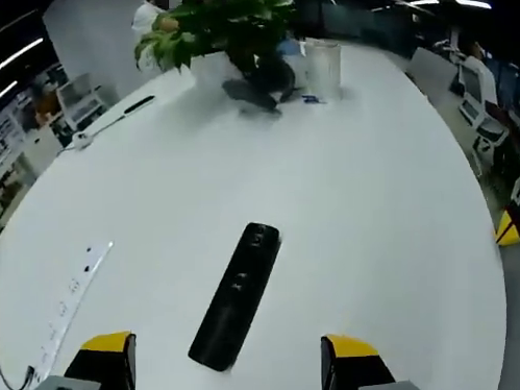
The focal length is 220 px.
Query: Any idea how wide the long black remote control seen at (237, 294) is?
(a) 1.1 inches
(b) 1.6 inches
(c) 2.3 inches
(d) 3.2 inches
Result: b
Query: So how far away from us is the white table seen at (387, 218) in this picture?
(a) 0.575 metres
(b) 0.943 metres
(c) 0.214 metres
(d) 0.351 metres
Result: c
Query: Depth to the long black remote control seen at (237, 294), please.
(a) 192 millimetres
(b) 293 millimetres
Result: a
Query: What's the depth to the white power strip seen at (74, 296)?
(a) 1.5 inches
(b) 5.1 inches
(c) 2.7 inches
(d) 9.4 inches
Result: d
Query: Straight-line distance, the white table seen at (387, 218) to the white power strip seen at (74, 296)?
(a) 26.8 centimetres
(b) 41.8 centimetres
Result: b
